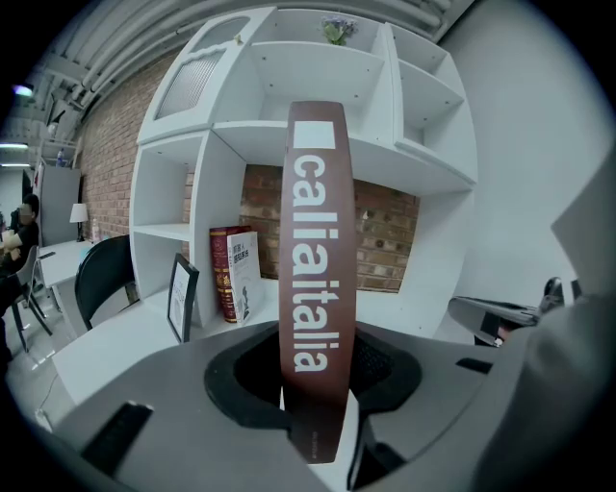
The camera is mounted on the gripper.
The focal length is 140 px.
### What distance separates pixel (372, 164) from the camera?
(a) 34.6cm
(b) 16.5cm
(a) 34.6cm

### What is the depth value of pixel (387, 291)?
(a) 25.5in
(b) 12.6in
(a) 25.5in

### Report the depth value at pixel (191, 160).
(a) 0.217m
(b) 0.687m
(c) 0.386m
(c) 0.386m

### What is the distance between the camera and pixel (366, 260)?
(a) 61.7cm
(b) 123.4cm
(a) 61.7cm

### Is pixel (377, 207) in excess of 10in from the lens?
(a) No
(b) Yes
(b) Yes

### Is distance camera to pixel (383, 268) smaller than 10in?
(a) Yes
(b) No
(b) No

